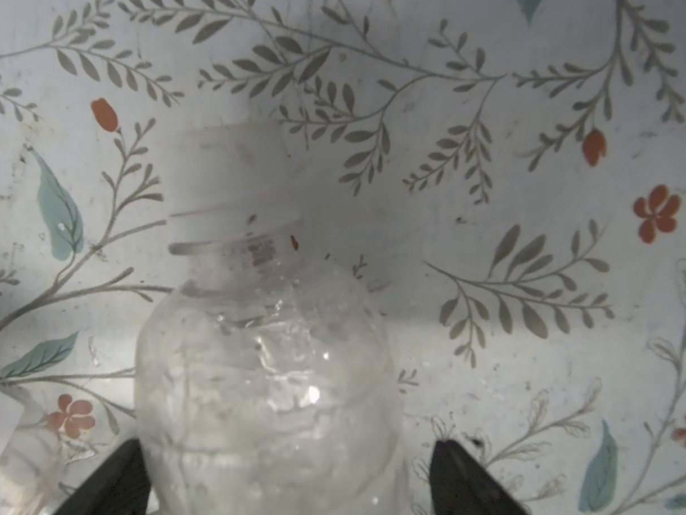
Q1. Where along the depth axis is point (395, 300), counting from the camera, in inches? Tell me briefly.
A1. Measured from the camera, point (395, 300) is 5.2 in away.

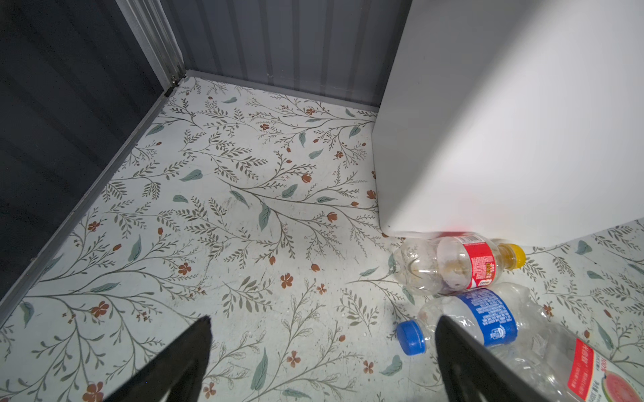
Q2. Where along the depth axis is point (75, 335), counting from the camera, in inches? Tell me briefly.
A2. Measured from the camera, point (75, 335) is 9.5 in away.

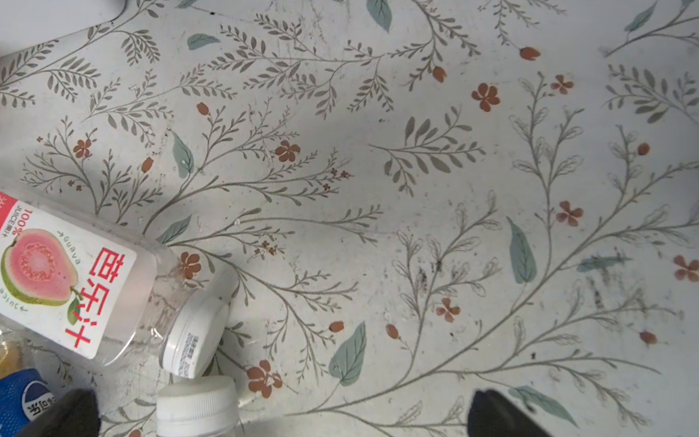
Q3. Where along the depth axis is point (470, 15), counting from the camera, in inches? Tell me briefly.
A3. Measured from the camera, point (470, 15) is 10.3 in away.

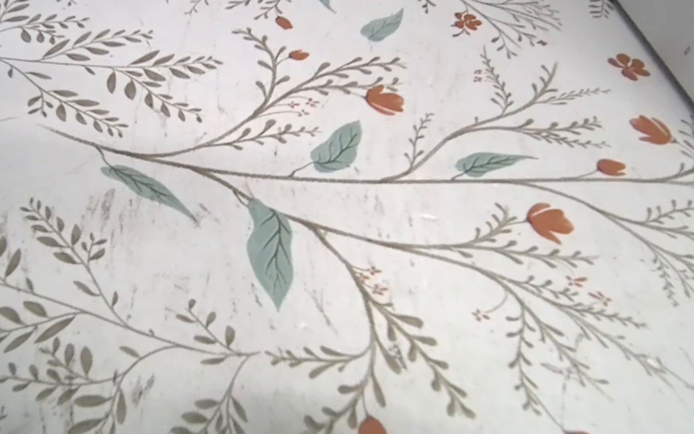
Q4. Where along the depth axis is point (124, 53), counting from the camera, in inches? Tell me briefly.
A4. Measured from the camera, point (124, 53) is 8.7 in away.

